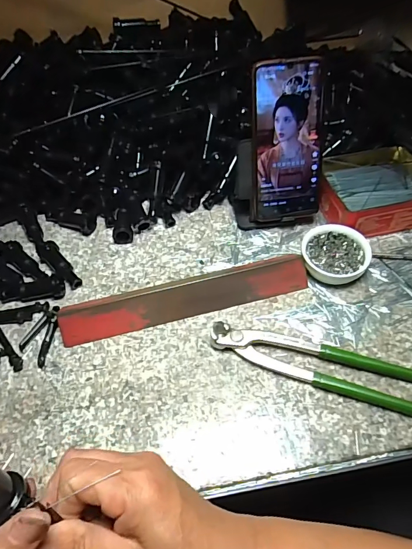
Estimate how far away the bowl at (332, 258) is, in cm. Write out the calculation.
Opposite edges: (301, 253), (372, 253)
Physical size across the line of sight ≈ 7.8 cm
Size in the image = 372 - 301 = 71 px
Focal length ≈ 400 px
Depth = focal length × physical size / size in the image = 400 × 7.8 / 71 = 43.9 cm
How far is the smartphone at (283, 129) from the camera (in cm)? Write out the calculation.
Opposite edges: (290, 58), (288, 221)
Physical size across the line of sight ≈ 17.8 cm
Size in the image = √((290 - 288)² + (221 - 58)²) = 163 px
Depth = focal length × physical size / size in the image = 400 × 17.8 / 163 = 43.7 cm
